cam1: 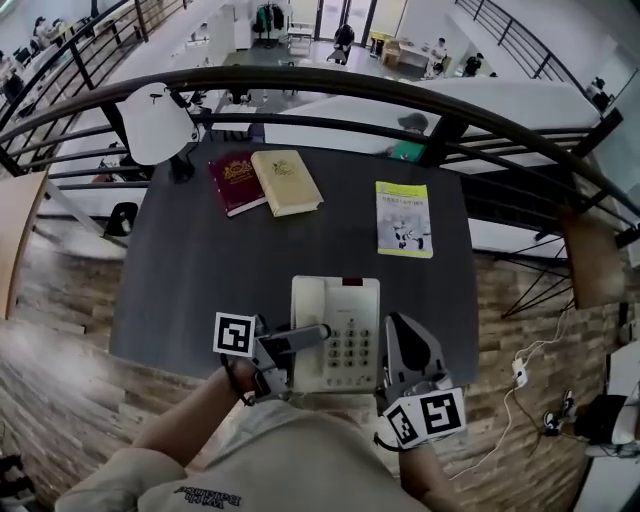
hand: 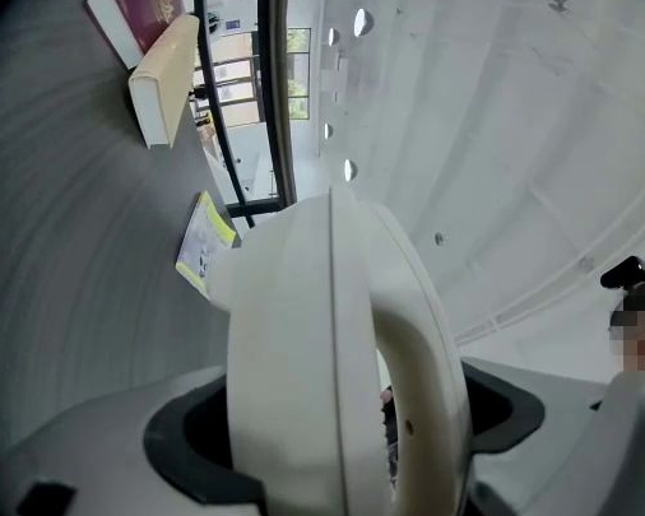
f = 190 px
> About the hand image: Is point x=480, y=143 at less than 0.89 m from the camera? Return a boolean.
false
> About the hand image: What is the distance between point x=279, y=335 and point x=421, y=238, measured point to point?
Point x=421, y=238 lies at a distance from point x=279, y=335 of about 4.53 m.
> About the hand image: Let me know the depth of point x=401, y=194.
Point x=401, y=194 lies at roughly 4.45 m from the camera.
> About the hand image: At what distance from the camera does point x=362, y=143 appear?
Relative to the camera, point x=362, y=143 sits at a depth of 5.30 m.
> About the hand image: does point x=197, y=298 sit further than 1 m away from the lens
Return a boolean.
false
